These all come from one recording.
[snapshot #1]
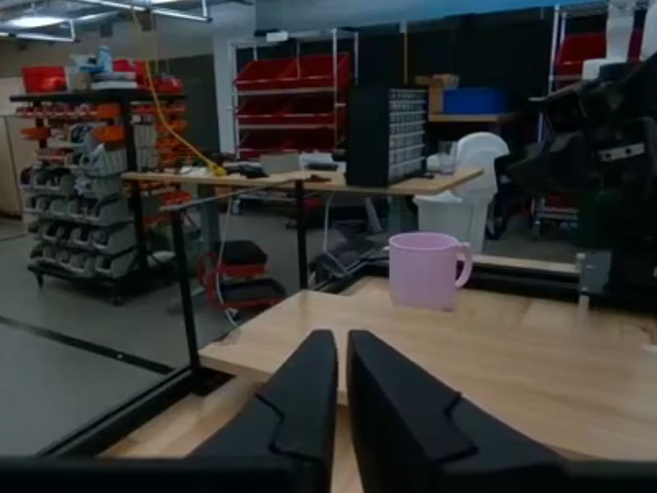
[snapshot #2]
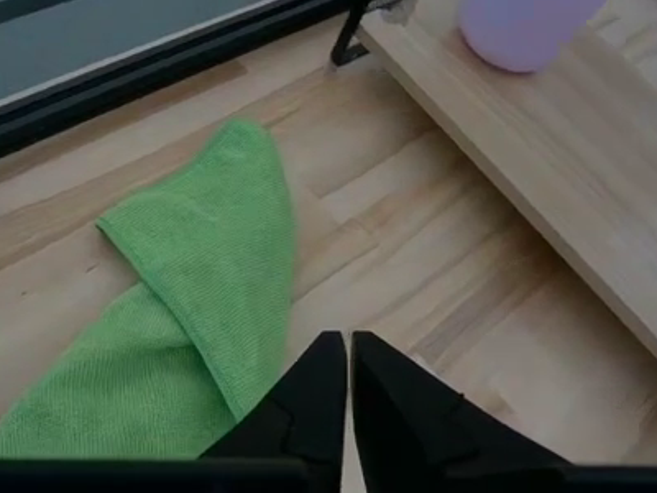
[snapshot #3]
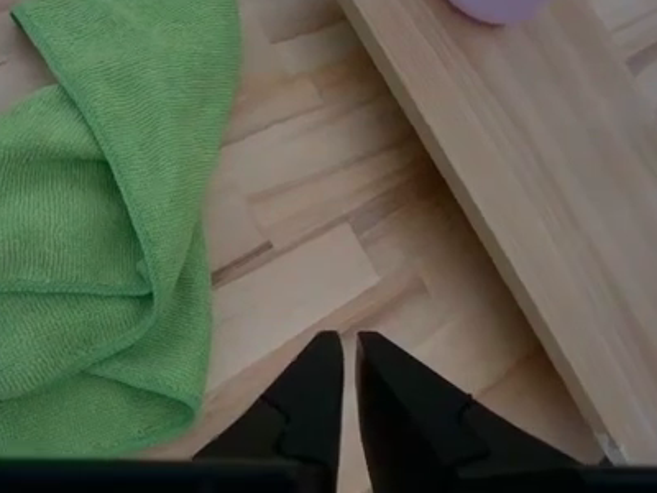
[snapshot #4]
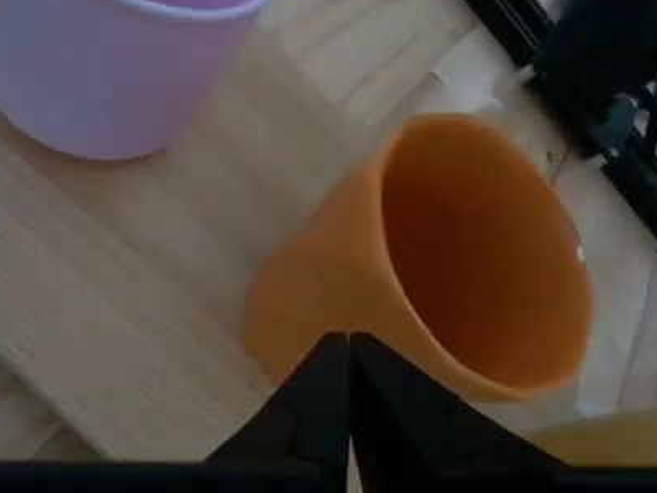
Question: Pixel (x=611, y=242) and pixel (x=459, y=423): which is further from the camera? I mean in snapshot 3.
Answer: It's pixel (x=611, y=242).

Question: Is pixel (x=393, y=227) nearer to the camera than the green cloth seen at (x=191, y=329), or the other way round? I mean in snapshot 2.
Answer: Looks like the green cloth seen at (x=191, y=329).

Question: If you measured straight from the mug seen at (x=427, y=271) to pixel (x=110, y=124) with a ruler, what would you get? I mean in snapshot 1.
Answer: Around 2.8 m, point to point.

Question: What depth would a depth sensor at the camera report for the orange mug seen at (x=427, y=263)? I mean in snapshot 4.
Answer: Maybe 0.2 m.

